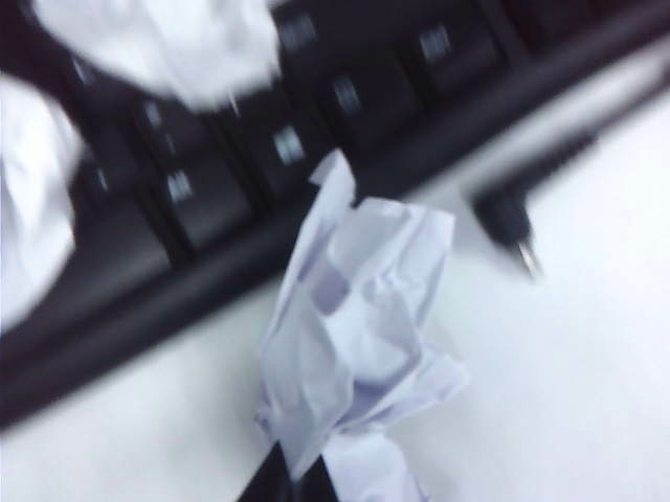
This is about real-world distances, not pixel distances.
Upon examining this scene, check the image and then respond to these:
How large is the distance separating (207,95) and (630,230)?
11.0 cm

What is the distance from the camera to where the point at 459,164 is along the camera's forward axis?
113 millimetres

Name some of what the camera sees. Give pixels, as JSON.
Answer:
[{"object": "white paper ball", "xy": [352, 345]}]

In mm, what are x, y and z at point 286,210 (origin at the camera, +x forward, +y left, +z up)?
(112, 14, 10)

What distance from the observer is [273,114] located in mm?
109

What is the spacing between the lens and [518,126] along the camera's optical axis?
0.112 metres

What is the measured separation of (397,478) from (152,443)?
0.066m

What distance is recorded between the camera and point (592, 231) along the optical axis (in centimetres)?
12.5

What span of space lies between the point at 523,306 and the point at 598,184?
38mm

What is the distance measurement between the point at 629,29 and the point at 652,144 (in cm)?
3.2

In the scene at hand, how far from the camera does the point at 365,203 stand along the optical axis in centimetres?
11.2

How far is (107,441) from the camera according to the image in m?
0.131

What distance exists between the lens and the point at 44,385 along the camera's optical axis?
11.6 cm

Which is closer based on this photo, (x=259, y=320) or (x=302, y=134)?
(x=302, y=134)

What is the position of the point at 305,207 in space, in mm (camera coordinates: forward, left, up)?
(112, 9, 11)

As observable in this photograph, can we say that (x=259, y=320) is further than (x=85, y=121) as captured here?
Yes

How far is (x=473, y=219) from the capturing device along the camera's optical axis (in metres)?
0.127
